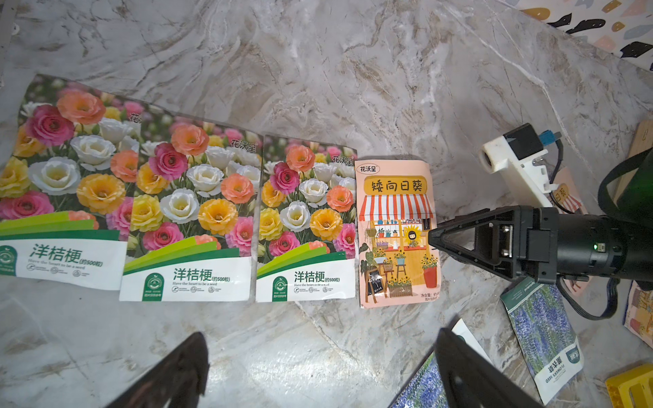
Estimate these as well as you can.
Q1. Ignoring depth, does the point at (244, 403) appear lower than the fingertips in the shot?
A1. Yes.

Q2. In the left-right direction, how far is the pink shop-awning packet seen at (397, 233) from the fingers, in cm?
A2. The lateral shift required before the jaws line up with the pink shop-awning packet seen at (397, 233) is 9.7 cm to the right.

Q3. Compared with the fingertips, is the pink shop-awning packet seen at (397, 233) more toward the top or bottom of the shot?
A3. The pink shop-awning packet seen at (397, 233) is closer to the top edge than the fingertips.

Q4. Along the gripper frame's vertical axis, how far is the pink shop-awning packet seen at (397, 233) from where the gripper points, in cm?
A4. The TCP, moving up or down in the gripper's frame to center on the pink shop-awning packet seen at (397, 233), needs to go 6.8 cm down.

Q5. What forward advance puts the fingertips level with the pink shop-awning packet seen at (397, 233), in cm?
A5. The approach depth from the fingertips to the pink shop-awning packet seen at (397, 233) is about 19.1 cm.

